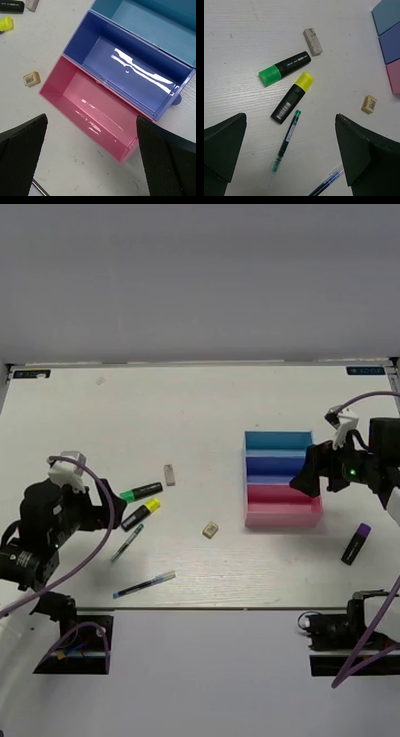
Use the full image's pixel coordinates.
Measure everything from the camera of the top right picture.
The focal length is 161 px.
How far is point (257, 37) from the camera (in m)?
0.299
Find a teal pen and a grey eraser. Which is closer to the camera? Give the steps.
Teal pen: pixel (286, 141), depth ~ 27.6 cm
Grey eraser: pixel (312, 41), depth ~ 32.1 cm
Comparison: 27.6 < 32.1
Closer to the camera: teal pen
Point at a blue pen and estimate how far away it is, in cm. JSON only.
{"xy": [324, 185], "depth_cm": 28.7}
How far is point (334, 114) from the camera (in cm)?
31.9
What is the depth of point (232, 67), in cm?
27.6
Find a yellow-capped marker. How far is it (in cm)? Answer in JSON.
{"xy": [292, 98], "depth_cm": 28.3}
